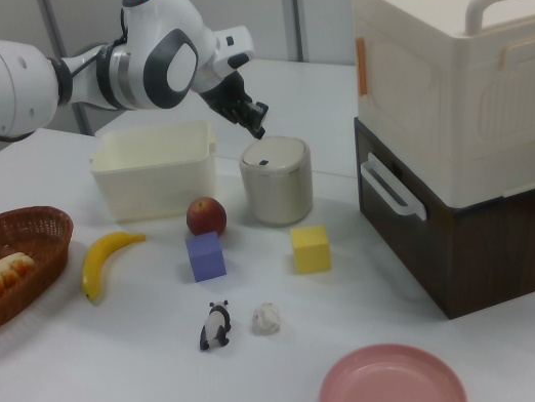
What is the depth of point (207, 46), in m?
0.934
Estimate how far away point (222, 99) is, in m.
1.009
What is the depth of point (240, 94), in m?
1.022
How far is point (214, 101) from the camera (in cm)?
101.1
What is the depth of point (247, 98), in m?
1.039
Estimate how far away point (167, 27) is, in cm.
86.5
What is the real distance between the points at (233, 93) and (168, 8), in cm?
19.2
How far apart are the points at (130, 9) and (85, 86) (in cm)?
12.8
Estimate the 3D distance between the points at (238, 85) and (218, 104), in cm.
4.4
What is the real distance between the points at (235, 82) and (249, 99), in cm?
4.6
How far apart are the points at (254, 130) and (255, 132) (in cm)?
0.5
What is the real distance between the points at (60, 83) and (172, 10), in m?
0.183
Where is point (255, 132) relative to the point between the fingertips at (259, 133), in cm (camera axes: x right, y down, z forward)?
-0.7, 0.1, -2.2
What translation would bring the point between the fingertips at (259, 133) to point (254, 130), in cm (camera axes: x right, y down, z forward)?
-0.9, -0.3, -2.6
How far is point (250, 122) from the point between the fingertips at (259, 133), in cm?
5.6
